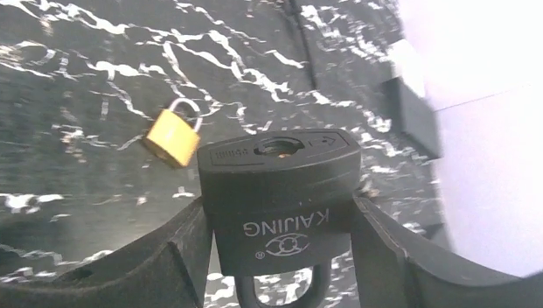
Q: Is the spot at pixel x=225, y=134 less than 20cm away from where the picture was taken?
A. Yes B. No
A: B. No
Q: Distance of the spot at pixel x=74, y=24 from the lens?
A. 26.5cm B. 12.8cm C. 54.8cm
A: A. 26.5cm
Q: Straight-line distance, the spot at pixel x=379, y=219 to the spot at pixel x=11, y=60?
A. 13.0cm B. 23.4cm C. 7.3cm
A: B. 23.4cm
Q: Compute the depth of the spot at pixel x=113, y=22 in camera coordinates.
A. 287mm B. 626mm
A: A. 287mm
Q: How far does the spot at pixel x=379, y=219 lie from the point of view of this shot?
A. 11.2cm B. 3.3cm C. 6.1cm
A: A. 11.2cm
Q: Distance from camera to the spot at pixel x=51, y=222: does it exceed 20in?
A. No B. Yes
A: A. No
